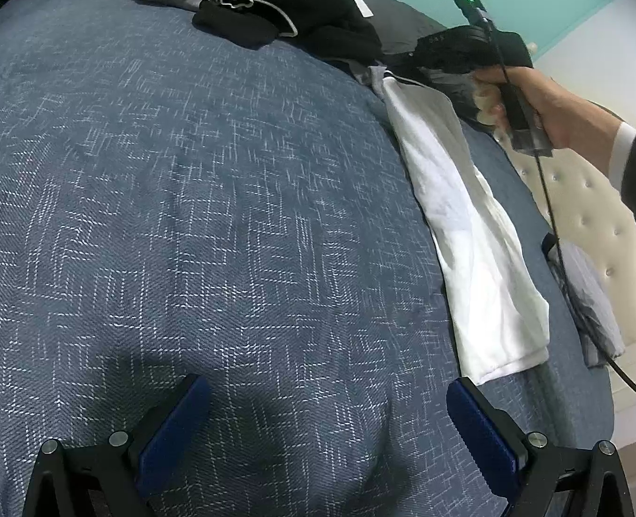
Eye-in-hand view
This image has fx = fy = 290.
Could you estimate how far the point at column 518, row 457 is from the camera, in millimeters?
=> Roughly 49 millimeters from the viewpoint.
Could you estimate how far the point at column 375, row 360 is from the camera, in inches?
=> I'd estimate 6.1 inches.
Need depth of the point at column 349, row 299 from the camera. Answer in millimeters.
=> I'd say 165 millimeters.
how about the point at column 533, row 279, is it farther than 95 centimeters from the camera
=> Nope.
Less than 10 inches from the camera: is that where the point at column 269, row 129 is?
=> Yep.
